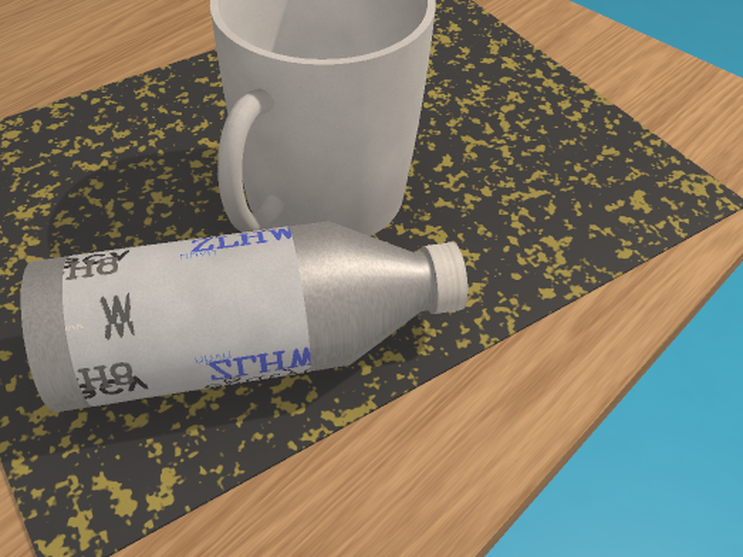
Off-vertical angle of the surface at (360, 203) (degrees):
4
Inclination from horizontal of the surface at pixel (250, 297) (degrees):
33
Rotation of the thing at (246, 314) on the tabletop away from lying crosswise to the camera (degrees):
13
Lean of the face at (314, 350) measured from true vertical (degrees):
8
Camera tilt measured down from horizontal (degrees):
49
